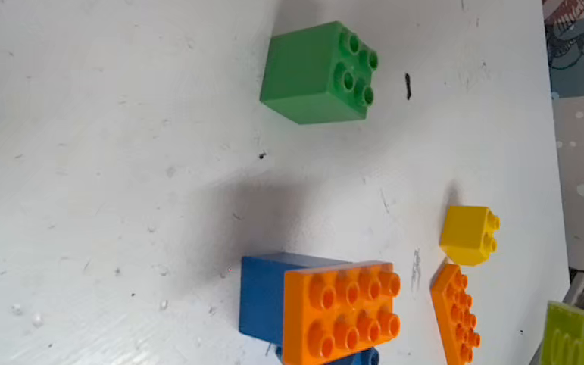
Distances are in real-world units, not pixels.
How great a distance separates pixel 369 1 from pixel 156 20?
16.1 centimetres

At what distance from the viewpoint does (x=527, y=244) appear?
1.771ft

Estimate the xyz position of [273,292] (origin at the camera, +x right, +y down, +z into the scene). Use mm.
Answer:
(-9, 42, 216)

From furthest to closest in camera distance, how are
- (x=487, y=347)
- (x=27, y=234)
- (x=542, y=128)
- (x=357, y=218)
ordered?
(x=542, y=128) → (x=487, y=347) → (x=357, y=218) → (x=27, y=234)

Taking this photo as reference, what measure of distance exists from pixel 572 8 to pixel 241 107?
1.860 feet

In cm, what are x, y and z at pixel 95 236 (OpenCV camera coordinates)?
(-6.9, 1.7, 17.2)

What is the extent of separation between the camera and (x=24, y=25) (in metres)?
0.151

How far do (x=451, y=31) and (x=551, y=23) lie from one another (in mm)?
329

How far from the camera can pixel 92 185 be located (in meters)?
0.171

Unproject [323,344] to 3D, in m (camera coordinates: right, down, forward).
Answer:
(0.010, 0.055, 0.194)

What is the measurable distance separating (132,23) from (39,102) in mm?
46

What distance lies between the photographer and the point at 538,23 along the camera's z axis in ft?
1.880

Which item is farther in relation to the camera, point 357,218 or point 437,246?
point 437,246

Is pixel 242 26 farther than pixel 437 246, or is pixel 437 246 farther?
pixel 437 246

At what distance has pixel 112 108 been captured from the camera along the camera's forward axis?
0.176 m

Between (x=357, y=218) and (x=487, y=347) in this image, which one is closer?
(x=357, y=218)

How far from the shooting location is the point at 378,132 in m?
0.319

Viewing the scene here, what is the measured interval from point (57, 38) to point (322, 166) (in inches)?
6.01

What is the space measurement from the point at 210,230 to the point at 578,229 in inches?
25.31

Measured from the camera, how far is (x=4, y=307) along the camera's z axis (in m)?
0.149

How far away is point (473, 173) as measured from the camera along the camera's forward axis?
1.425 ft

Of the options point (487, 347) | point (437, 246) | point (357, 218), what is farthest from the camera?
point (487, 347)

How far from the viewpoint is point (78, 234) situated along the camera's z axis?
16.7 centimetres
